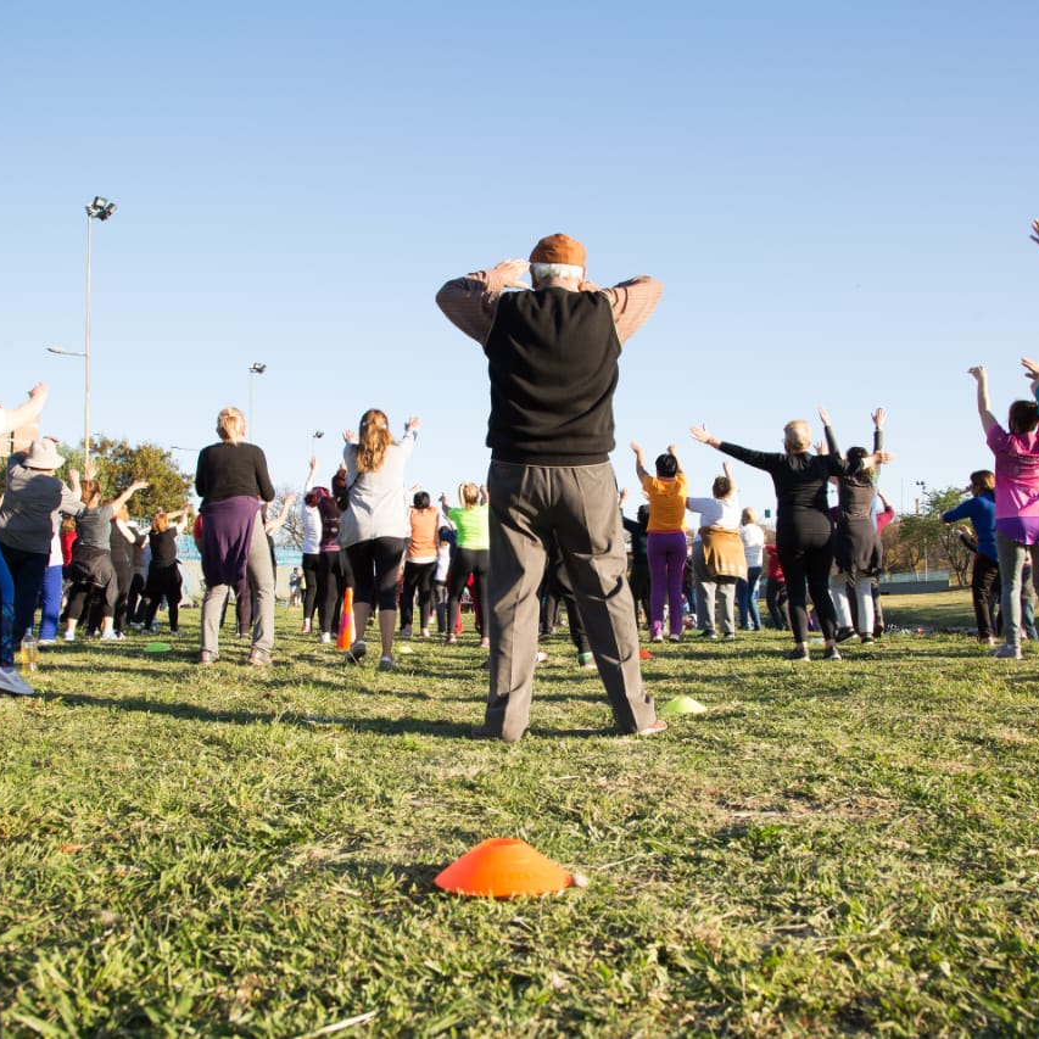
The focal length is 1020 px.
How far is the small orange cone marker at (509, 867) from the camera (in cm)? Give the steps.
Edge pixels: (434, 877), (586, 877)
Real size parallel to the image plane ≈ 36.4 cm
Size in pixels = 586 - 434 = 152 px
Distance = focal length · real size / size in pixels = 1020 · 36.4 / 152 = 244.3 cm
